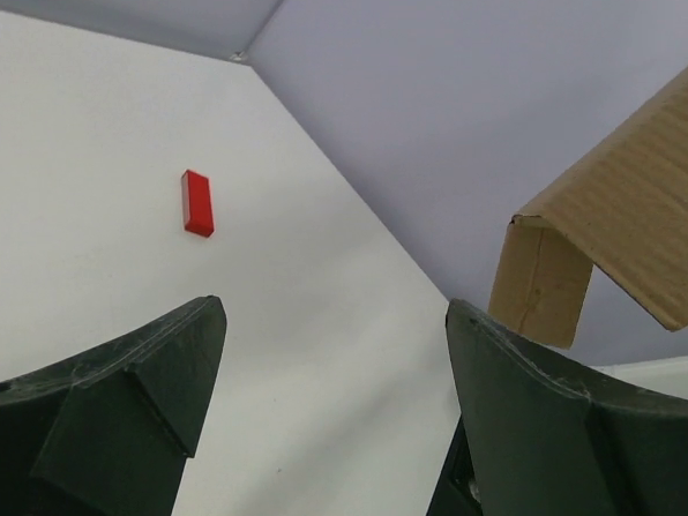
A straight line from the white table located at (112, 112) to the small red block located at (196, 202) would be fifteen centimetres long.
By my estimate, the spot at pixel (152, 440) is ten centimetres from the camera.
In camera coordinates, the white table located at (112, 112) has a depth of fifty-one centimetres.
Of the small red block located at (196, 202) and the spot at pixel (148, 76), the one in front from the camera's view is the small red block located at (196, 202).
The spot at pixel (180, 428) has a depth from the camera of eleven centimetres.
The spot at pixel (468, 216) is at a depth of eighty-two centimetres.
The estimated depth of the spot at pixel (432, 4) from the camera is seventy-six centimetres.
Between the spot at pixel (222, 473) and the spot at pixel (21, 96), the one closer to the camera is the spot at pixel (222, 473).
